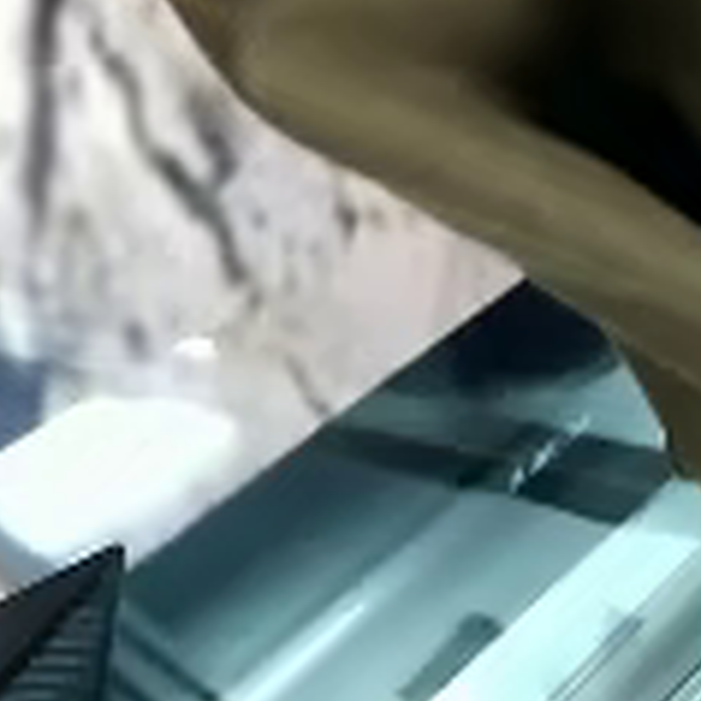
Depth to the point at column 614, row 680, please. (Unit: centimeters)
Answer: 38.0cm
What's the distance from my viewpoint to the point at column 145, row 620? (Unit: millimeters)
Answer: 266mm
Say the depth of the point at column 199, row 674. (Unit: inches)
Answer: 11.1in
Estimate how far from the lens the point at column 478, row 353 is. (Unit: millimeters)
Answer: 310mm
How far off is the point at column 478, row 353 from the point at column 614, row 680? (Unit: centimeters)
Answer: 12.1cm
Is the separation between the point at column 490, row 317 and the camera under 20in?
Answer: yes
